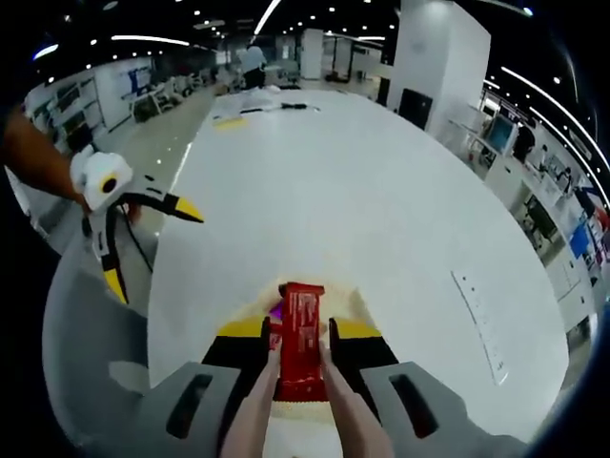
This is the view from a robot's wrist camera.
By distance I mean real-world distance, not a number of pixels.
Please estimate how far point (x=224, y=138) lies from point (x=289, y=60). 601.3 centimeters
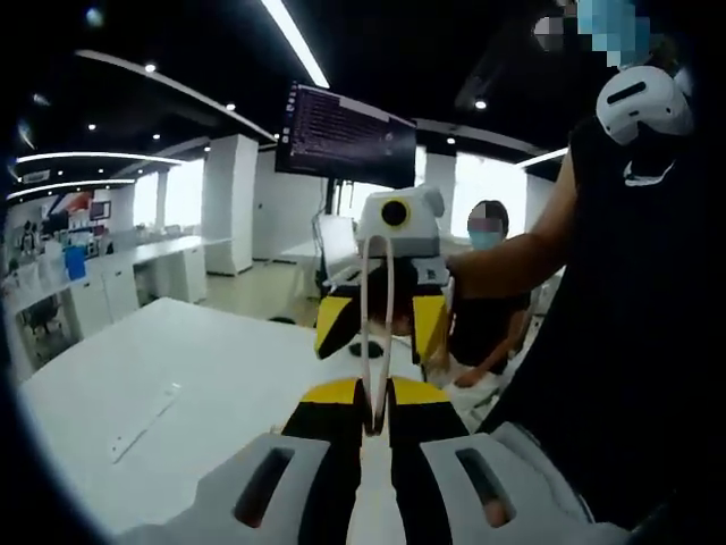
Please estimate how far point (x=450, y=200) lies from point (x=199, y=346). 481.5 centimeters
